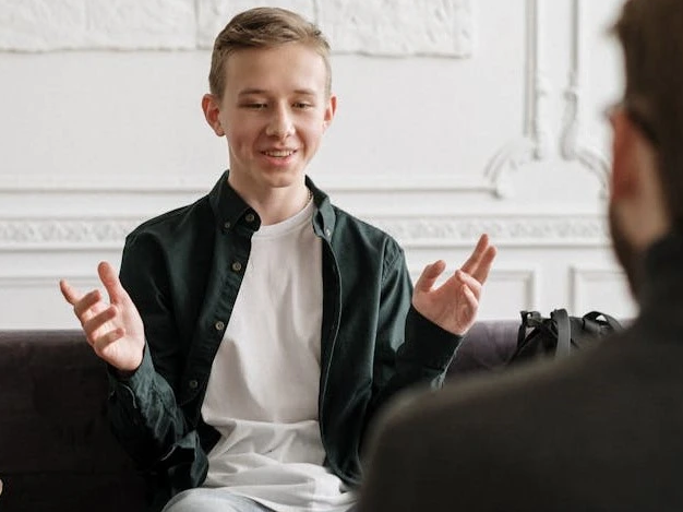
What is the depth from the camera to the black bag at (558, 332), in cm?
226.4
